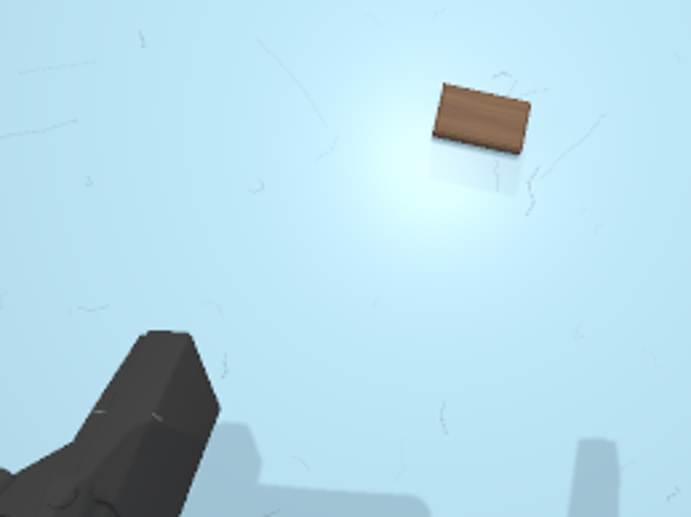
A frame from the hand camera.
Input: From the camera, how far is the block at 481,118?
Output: Around 24.3cm.
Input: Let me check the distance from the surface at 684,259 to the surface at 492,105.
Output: Around 8.5cm.
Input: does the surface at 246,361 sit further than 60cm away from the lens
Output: No.
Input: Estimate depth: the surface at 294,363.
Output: Around 25.6cm.
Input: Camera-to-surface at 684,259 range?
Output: Around 24.7cm.
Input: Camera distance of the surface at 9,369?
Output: Around 26.4cm.
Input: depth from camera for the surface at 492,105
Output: Around 24.3cm.
